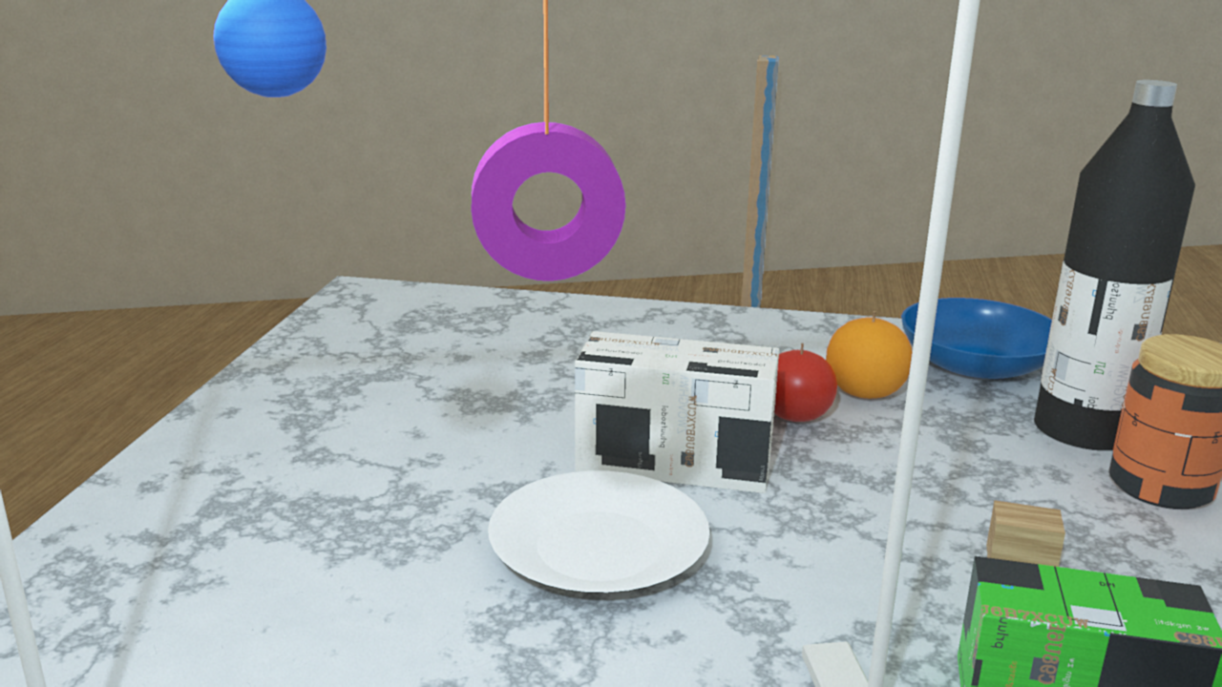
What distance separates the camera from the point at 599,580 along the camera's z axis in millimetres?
759

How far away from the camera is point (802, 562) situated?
791mm

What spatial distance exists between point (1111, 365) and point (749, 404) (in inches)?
12.82

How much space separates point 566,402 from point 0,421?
2.466m

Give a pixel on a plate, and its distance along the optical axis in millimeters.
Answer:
(599, 530), 817 millimeters

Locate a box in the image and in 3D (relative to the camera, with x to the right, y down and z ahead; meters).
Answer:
[675,409], at (0.051, 0.053, 0.865)

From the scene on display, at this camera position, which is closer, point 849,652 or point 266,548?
point 849,652

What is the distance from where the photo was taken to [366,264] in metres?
3.792

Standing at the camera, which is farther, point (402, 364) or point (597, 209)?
point (402, 364)

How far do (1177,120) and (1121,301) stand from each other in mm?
3892

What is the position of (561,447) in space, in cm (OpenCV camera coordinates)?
(-4.3, 9.0, 94.6)

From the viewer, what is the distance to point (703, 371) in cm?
85.1

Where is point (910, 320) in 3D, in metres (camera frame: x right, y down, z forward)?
(0.316, -0.025, 1.149)

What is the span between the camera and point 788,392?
0.964 meters

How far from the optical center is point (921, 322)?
1.693 feet

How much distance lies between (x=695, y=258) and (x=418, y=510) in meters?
3.262

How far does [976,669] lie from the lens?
62.5 centimetres

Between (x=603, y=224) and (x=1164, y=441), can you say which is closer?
(x=603, y=224)

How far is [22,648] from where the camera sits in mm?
522
